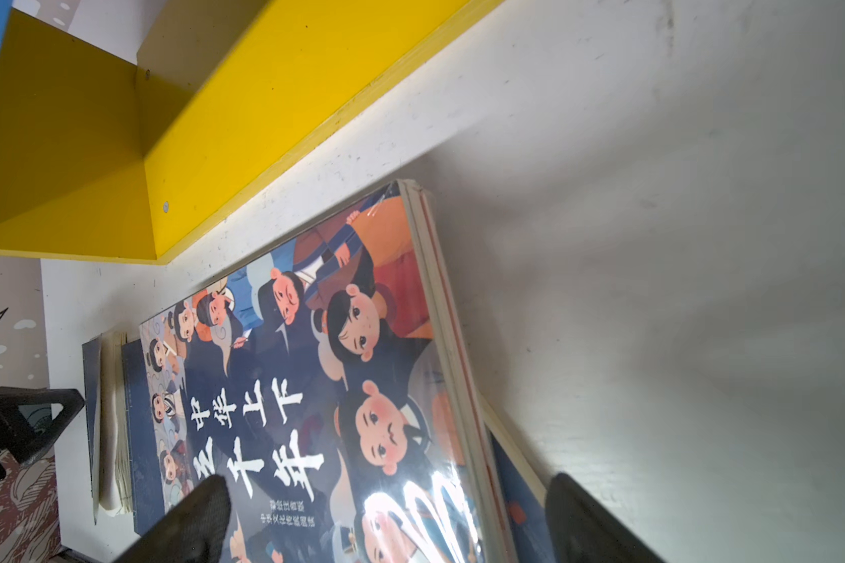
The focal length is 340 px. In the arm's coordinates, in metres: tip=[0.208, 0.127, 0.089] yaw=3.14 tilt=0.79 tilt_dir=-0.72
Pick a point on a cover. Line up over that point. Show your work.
Cover: pixel (297, 388)
Going straight down, the gripper lands at: (445, 445)
Gap right in the picture ≈ -0.075 m
Gap up in the picture ≈ 0.011 m
Picture right, in the arm's axes = (cos(yaw), sin(yaw)) = (cos(3.14), sin(3.14)) = (-1.000, 0.002)
Picture up, in the arm's axes = (-sin(yaw), cos(yaw)) = (-0.002, -1.000)
Move = gap right × picture right + gap up × picture up = -0.075 × (-1.000, 0.002) + 0.011 × (-0.002, -1.000) = (0.075, -0.011) m
Target = tip + move = (0.208, 0.127) + (0.075, -0.011) = (0.283, 0.116) m
Distance to move = √(0.075² + (-0.011)²) = 0.076 m
Lined up to begin with (within 0.02 m)? 0.076 ≥ 0.02, so no
